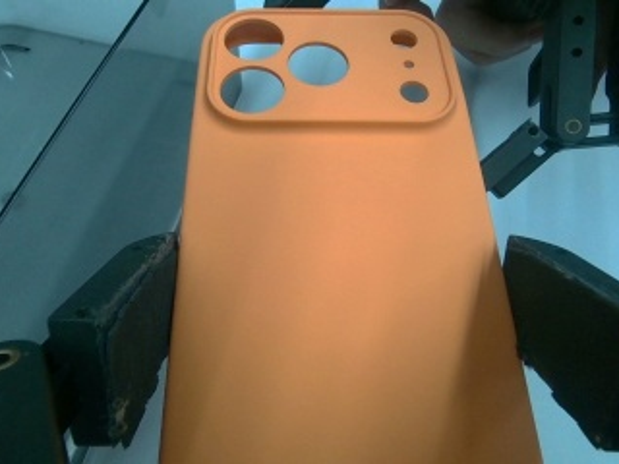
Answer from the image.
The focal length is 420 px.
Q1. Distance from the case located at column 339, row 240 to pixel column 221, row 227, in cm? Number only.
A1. 2.5

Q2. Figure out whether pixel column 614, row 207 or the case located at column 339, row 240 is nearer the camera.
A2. case located at column 339, row 240

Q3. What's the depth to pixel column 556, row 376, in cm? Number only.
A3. 7.5

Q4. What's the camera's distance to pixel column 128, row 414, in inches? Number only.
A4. 2.6

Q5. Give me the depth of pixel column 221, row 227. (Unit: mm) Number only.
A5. 90

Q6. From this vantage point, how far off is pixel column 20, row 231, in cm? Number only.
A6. 18.9

